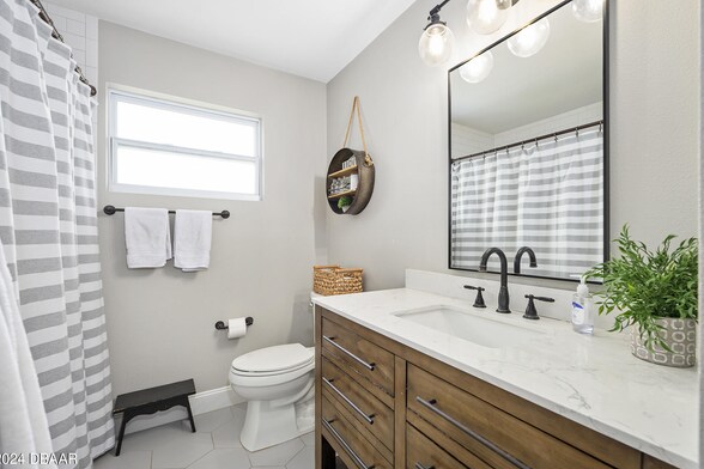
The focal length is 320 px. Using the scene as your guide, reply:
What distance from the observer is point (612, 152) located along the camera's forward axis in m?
0.98

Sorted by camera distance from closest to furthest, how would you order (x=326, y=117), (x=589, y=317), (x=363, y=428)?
(x=589, y=317)
(x=363, y=428)
(x=326, y=117)

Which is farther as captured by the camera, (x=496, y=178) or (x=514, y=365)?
(x=496, y=178)

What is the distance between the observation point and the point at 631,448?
49 cm

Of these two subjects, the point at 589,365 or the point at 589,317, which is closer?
the point at 589,365

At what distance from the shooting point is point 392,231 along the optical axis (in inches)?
77.7

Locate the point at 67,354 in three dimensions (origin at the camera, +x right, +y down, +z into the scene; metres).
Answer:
(-1.09, 0.46, 1.28)

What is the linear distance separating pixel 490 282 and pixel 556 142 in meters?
0.61

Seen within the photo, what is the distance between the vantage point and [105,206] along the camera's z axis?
6.61 ft

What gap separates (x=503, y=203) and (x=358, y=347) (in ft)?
2.79

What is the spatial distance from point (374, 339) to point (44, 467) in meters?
0.81

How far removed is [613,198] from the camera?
0.99m

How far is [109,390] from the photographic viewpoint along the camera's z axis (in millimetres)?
1899

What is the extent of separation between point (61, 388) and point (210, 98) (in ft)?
6.19

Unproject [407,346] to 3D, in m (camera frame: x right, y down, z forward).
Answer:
(0.17, 0.33, 0.95)

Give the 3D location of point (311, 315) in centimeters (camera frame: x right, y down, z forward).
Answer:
(-32, 66, 265)

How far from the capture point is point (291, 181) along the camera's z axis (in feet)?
8.50

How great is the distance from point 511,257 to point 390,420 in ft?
2.58

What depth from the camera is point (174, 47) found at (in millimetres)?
2198

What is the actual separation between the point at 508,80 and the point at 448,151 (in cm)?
39

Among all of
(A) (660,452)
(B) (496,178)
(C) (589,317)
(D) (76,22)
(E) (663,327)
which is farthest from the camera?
(D) (76,22)

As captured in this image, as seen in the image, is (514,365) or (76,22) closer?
(514,365)

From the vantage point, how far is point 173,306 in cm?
218
